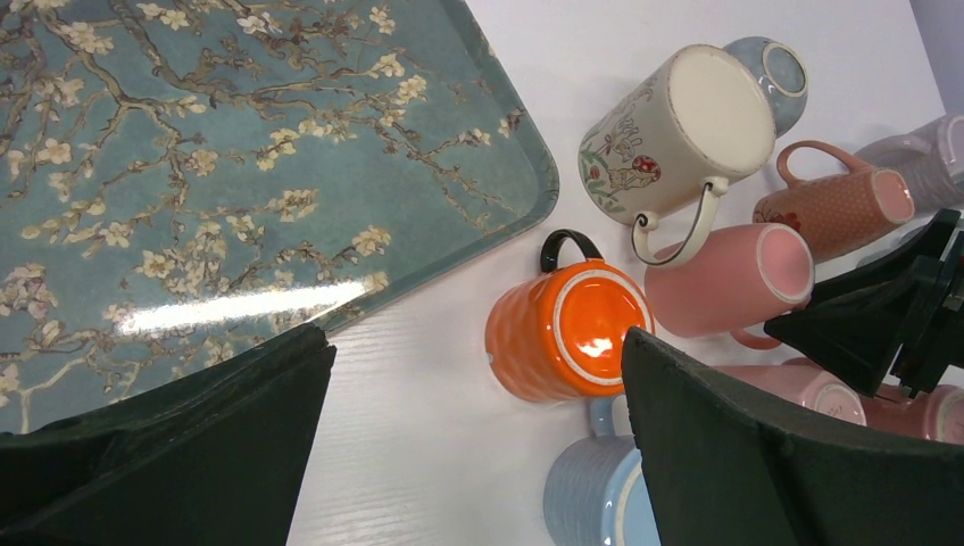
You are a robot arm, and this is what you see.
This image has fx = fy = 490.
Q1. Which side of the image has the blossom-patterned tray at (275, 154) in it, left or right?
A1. left

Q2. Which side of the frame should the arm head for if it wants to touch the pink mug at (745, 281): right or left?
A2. right

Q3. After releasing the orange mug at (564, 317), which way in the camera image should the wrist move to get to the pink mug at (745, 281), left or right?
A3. right

